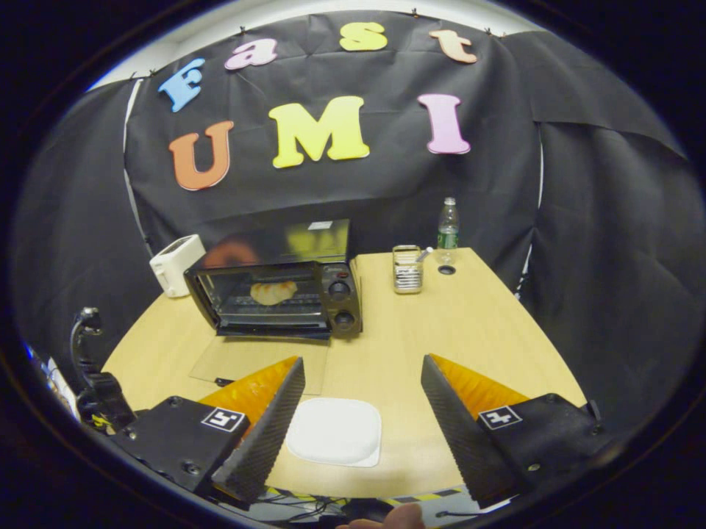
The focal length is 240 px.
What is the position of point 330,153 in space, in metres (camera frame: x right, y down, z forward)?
(-0.082, -0.445, 0.749)

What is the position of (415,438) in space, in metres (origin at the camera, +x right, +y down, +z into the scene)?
(0.084, 0.274, 0.231)

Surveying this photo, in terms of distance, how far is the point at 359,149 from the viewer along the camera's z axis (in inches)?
29.36

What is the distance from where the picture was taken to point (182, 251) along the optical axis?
0.61 m

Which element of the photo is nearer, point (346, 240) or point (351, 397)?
point (351, 397)

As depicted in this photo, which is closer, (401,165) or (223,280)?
(223,280)

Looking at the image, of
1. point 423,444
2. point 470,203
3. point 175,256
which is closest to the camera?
point 423,444

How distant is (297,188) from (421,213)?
0.47 meters

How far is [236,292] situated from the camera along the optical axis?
46.6 cm

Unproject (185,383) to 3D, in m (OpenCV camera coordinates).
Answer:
(-0.358, 0.282, 0.339)

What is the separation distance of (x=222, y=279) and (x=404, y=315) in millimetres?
396

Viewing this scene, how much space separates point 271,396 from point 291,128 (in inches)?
35.00

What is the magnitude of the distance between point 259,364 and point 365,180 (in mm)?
722

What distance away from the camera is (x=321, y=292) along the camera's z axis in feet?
1.29

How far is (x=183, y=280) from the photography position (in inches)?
23.81

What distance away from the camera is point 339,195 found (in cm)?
80.8

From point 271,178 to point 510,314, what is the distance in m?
0.87

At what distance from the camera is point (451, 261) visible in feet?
2.20

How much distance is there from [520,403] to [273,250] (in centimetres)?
43.4

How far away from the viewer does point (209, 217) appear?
793mm

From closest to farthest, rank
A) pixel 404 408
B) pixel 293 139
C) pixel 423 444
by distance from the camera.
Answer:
pixel 423 444 < pixel 404 408 < pixel 293 139

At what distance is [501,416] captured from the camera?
57mm
